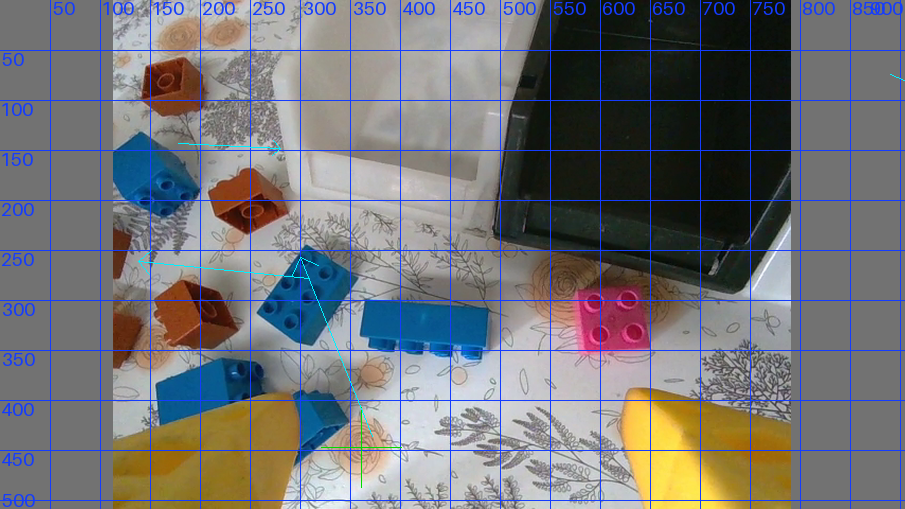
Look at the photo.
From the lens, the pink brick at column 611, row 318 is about 204 millimeters away.
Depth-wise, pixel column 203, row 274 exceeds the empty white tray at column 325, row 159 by 40 millimeters.
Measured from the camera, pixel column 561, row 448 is 207 millimeters away.
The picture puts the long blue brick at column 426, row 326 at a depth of 204 millimeters.
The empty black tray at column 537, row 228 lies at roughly 208 millimeters from the camera.
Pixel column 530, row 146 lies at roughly 197 millimeters from the camera.
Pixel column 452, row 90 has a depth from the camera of 282 millimeters.
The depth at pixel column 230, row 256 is 267 millimeters.
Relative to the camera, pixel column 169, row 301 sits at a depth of 228 millimeters.
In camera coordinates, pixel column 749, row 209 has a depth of 180 millimeters.
